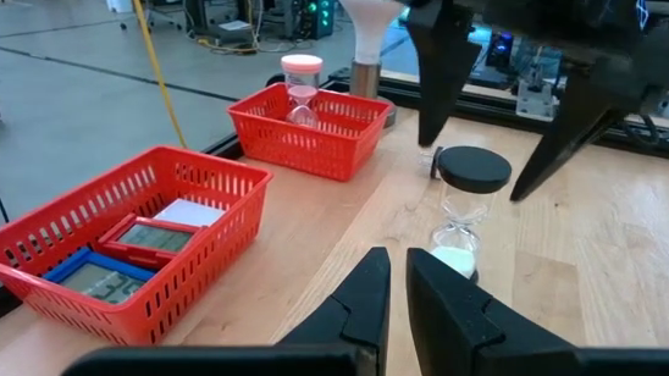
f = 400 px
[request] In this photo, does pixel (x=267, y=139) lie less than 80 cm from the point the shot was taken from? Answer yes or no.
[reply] yes
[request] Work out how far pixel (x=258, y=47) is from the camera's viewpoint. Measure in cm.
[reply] 405.0 cm
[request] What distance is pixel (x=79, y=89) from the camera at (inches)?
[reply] 118.0 in
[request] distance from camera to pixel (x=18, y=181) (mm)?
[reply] 1921 mm
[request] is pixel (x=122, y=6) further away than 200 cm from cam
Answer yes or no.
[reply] yes
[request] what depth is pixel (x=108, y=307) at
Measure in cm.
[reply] 19.7 cm
